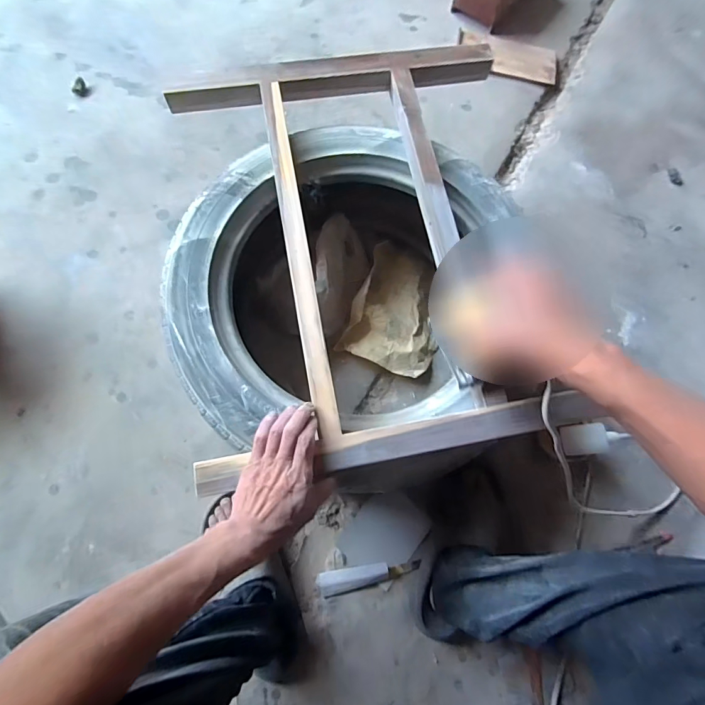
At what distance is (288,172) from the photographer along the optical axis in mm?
625

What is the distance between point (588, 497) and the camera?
75.5cm

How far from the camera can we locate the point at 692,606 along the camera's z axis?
414mm

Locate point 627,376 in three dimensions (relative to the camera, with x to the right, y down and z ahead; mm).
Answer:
(224, 20, 340)

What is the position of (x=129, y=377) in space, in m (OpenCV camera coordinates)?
(-0.423, 0.048, 0.790)

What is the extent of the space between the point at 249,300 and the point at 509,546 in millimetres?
629

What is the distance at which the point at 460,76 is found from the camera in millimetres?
727

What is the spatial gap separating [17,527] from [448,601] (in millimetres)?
714

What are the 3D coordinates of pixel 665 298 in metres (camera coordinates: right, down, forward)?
(0.660, -0.113, 0.880)

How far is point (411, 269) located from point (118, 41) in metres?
0.988

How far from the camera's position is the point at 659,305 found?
2.872ft

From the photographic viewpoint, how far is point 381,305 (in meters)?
0.819

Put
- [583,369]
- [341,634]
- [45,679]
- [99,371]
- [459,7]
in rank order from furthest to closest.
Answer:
[459,7]
[99,371]
[341,634]
[583,369]
[45,679]

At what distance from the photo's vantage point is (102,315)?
2.695 ft

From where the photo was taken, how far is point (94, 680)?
0.267 m

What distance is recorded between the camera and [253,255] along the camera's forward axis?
0.781 metres

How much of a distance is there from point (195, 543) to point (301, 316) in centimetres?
29.3

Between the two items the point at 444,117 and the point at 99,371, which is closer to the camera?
the point at 99,371

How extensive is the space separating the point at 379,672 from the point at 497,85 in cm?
127.1

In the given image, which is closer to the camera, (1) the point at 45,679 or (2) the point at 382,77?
(1) the point at 45,679

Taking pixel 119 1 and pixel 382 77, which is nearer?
pixel 382 77

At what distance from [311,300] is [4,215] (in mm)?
787

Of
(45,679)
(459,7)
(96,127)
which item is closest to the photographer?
(45,679)
